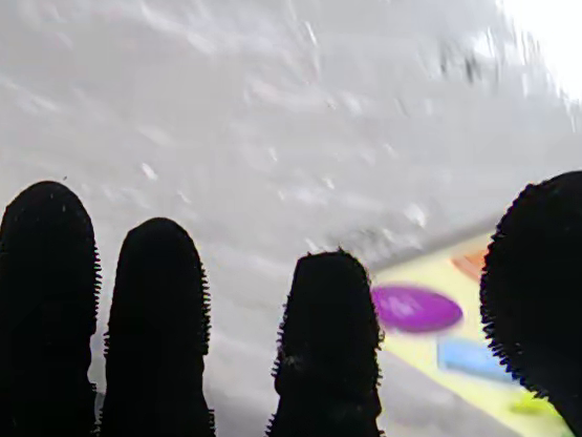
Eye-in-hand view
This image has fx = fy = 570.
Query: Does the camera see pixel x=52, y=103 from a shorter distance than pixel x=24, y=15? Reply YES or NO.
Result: NO
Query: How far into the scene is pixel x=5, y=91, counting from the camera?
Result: 8.8 inches
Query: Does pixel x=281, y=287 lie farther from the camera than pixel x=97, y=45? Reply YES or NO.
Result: YES
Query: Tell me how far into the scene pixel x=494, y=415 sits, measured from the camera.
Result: 15.2 inches
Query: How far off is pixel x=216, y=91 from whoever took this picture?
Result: 8.2 inches
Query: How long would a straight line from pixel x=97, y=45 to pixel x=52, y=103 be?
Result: 1.6 inches
